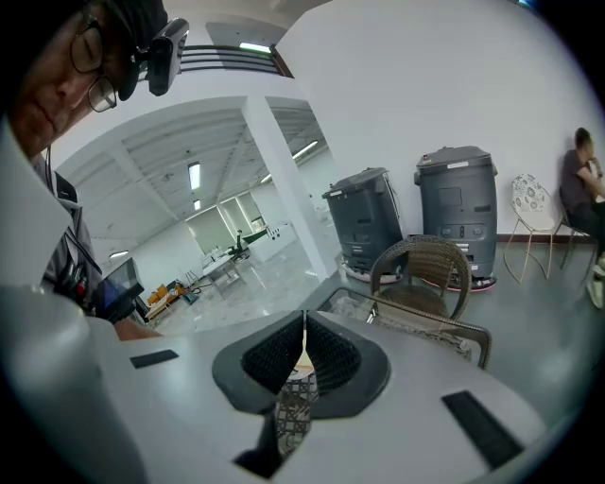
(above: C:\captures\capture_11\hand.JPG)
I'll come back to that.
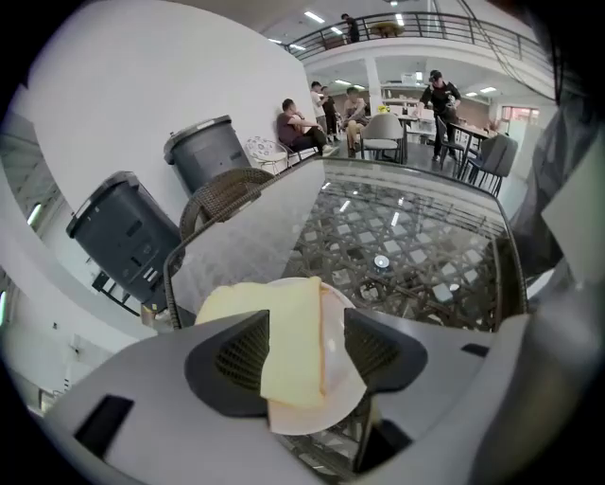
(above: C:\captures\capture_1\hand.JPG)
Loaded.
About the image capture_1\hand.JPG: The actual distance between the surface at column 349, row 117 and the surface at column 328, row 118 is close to 1.46 metres.
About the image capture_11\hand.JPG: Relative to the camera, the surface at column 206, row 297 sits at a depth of 3.51 metres.
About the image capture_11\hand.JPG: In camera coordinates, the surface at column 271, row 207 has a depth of 5.64 metres.
